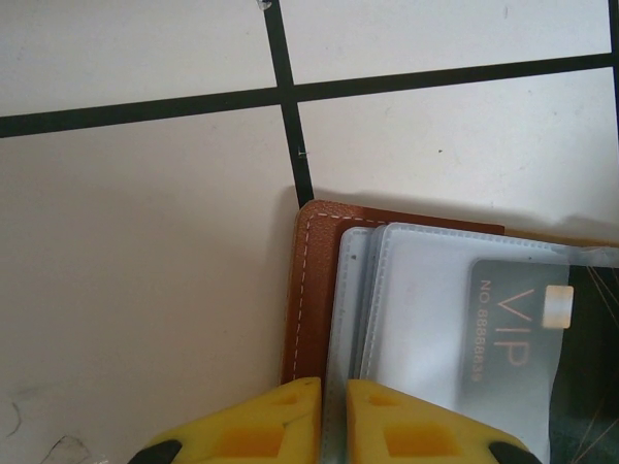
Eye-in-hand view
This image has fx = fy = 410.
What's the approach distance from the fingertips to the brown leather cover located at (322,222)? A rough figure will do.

0.02 metres along the approach axis.

